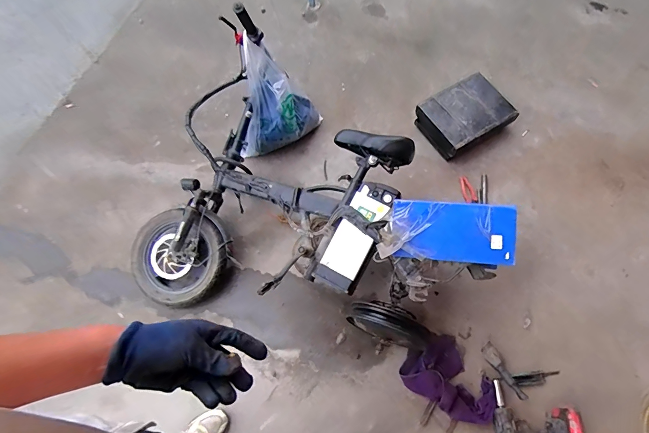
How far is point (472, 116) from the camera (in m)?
1.42
